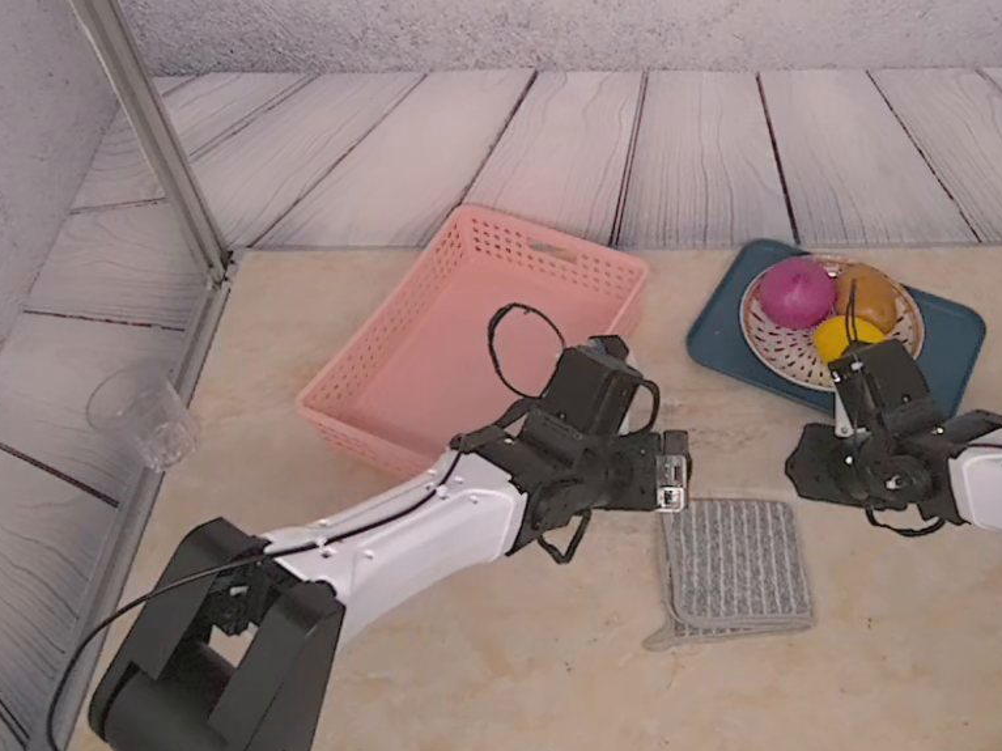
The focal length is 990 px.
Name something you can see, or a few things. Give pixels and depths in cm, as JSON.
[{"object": "purple onion", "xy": [793, 293], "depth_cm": 110.9}, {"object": "clear plastic cup", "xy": [145, 407], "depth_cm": 104.8}, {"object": "teal rectangular tray", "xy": [718, 338], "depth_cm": 114.3}]
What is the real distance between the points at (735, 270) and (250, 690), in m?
0.840
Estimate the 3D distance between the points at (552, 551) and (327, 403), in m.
0.402
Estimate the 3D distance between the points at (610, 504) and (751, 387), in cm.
32.7
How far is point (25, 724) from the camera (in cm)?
89.9
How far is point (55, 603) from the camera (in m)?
0.942
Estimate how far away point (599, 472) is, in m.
0.764
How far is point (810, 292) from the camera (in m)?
1.099
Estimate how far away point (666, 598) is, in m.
0.921
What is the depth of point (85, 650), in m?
0.469
